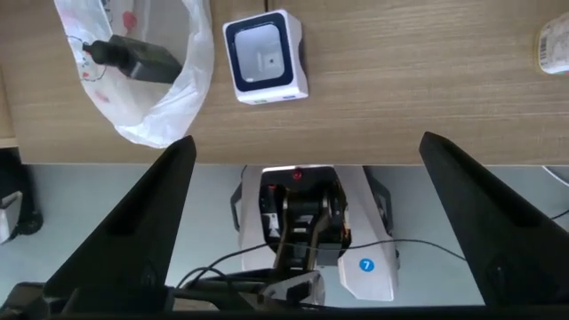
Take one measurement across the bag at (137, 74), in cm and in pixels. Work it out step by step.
Physical size ≈ 21.7 cm
Endpoints: (79, 74), (211, 74)
Size in pixels = 211 − 79 = 132 px
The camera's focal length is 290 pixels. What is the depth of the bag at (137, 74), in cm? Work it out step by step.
Distance from the camera = focal length × physical size ÷ size in pixels = 290 × 21.7 ÷ 132 = 47.7 cm
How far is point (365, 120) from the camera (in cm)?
39.8
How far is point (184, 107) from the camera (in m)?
0.444
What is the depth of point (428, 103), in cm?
37.1
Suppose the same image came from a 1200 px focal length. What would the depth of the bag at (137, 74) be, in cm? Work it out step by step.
Distance from the camera = focal length × physical size ÷ size in pixels = 1200 × 21.7 ÷ 132 = 197.3 cm
